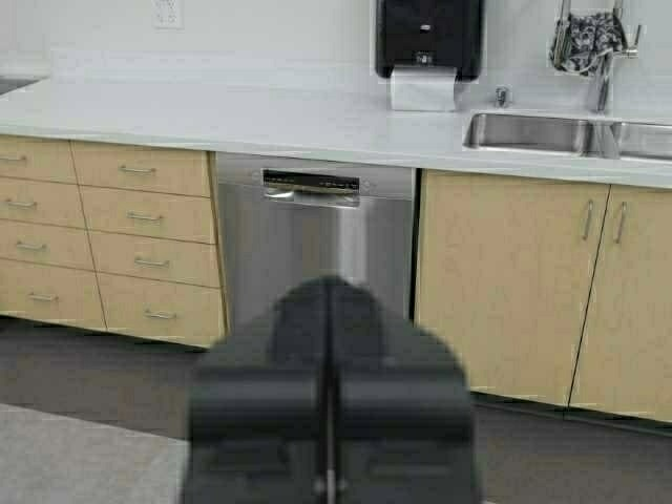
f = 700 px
Looking through the camera, the surface at (653,390) is about 1.77 m away.
The camera sees the surface at (263,105) at a depth of 2.06 m.
From the viewpoint of this photo, the surface at (637,263) is 1.63 m away.
The surface at (293,80) appears at a camera distance of 2.21 m.
From the lens, the surface at (11,150) is about 2.02 m away.
Looking through the camera, the surface at (69,194) is about 2.03 m away.
The direct distance between the surface at (293,80) and the surface at (69,194) works out to 0.77 m.
